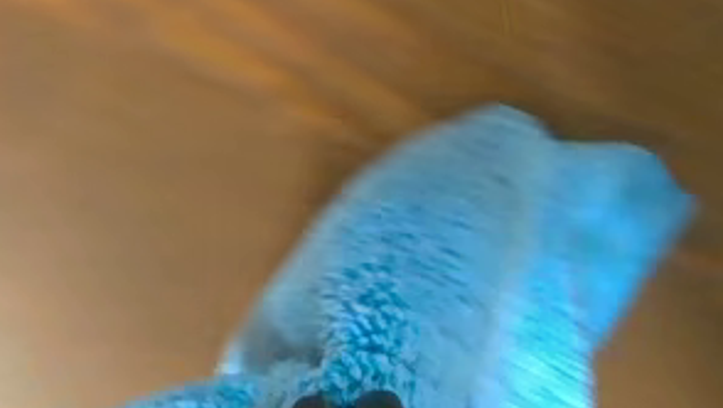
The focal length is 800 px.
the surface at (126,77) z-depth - 27 cm
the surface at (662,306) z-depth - 32 cm
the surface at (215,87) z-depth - 28 cm
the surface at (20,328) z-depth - 26 cm
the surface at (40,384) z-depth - 26 cm
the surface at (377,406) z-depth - 9 cm
